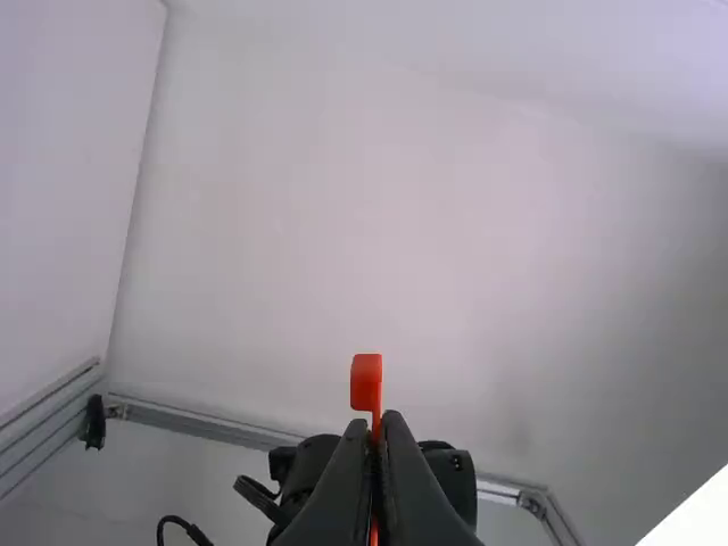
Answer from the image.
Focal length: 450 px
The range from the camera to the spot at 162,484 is 97cm.
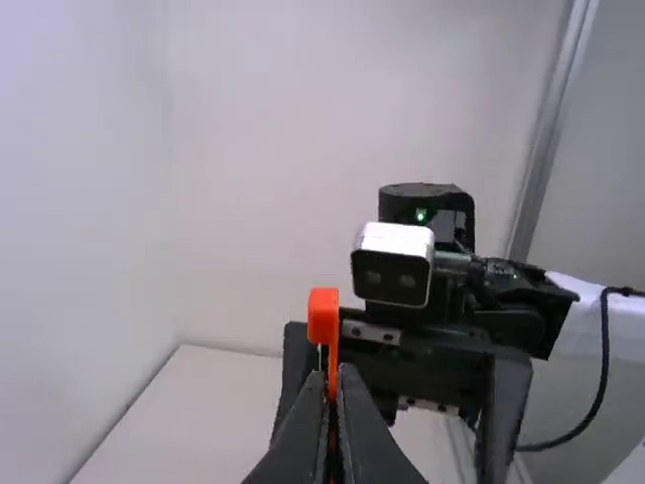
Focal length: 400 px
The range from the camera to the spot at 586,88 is 75cm.
